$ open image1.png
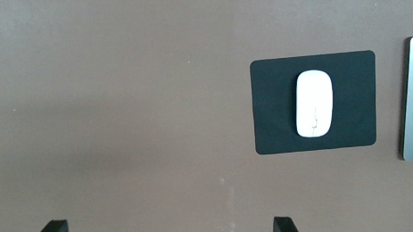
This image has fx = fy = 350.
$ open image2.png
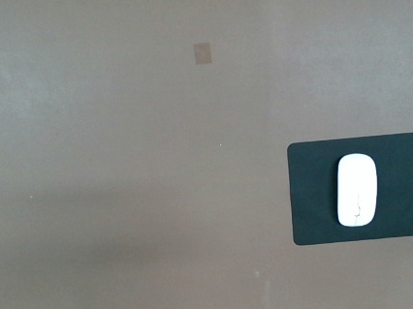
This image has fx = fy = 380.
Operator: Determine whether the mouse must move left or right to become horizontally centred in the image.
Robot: left
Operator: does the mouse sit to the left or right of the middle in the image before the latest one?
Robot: right
